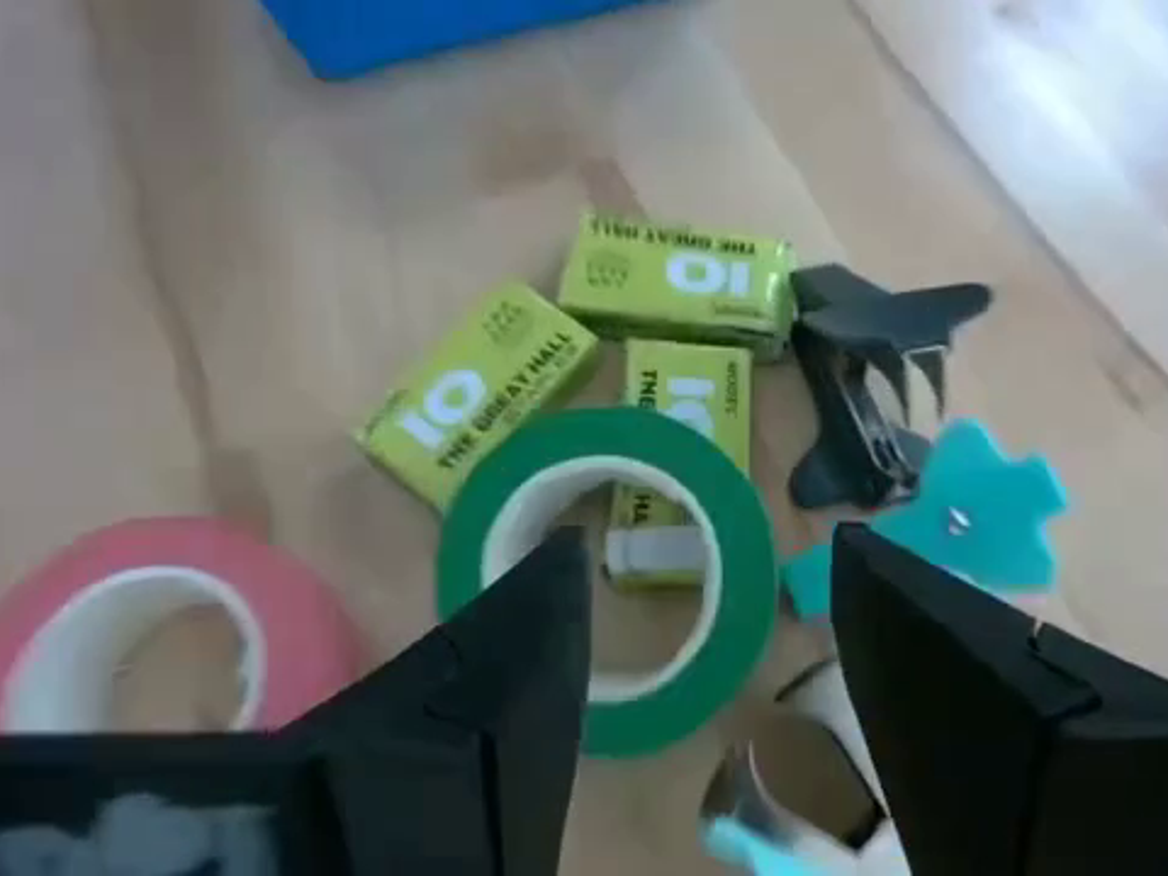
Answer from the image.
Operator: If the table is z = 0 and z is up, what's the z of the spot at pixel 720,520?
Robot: Its height is 32 mm.
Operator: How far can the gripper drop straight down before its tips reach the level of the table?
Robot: The drop is 63 mm.
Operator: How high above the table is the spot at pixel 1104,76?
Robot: It's 0 mm up.
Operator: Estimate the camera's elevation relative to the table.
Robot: The camera is at 170 mm.
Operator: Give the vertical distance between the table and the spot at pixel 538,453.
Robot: It's 30 mm up.
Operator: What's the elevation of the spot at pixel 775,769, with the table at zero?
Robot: It's 15 mm up.
